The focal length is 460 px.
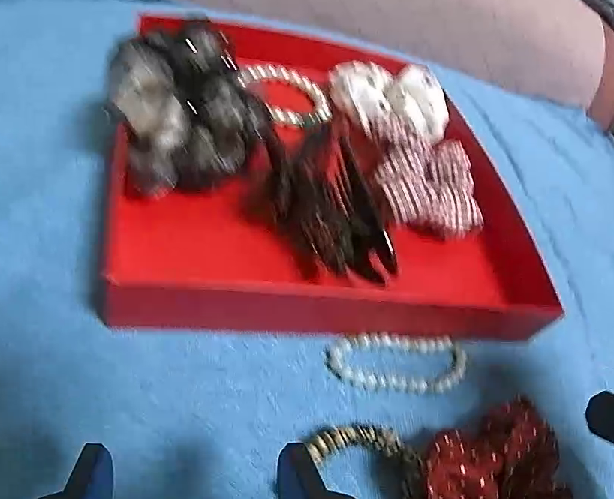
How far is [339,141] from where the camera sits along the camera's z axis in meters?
0.23

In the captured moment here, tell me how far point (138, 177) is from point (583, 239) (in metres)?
0.36

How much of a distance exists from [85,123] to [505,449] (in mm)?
272

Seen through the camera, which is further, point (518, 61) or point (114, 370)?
point (518, 61)

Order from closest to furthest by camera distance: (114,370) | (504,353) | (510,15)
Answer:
(114,370) < (504,353) < (510,15)

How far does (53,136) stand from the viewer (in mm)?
226

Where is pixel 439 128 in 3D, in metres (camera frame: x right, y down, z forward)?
(0.095, -0.086, 0.310)

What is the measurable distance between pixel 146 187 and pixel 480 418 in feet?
0.64

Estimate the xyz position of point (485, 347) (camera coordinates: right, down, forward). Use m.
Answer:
(0.100, 0.049, 0.238)

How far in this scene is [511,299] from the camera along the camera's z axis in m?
0.26

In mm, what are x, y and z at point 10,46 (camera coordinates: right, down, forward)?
(-209, -169, 277)

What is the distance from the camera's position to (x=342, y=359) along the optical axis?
198mm

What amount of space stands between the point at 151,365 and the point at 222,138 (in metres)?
0.11

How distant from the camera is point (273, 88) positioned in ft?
1.04

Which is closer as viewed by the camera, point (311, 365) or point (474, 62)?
point (311, 365)

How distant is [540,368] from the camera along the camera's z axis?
0.809ft

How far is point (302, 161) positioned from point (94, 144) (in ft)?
0.37

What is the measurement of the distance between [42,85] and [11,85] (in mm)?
21

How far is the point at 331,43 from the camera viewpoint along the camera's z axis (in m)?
0.34

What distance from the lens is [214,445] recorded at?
155mm

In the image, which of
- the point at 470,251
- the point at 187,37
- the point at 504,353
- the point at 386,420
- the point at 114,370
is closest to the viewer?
the point at 114,370

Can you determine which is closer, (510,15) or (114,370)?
(114,370)

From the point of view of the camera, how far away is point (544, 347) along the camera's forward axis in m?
0.26
